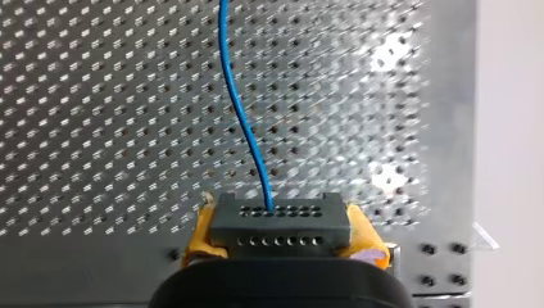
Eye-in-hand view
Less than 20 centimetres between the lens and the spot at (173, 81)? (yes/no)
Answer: no
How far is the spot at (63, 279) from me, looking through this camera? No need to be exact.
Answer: about 36 centimetres
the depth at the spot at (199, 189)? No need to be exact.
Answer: about 36 centimetres
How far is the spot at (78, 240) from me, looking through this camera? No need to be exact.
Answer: about 36 centimetres
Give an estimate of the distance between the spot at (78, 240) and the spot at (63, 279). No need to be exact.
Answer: about 4 centimetres
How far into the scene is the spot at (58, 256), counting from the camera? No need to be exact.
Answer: about 36 centimetres
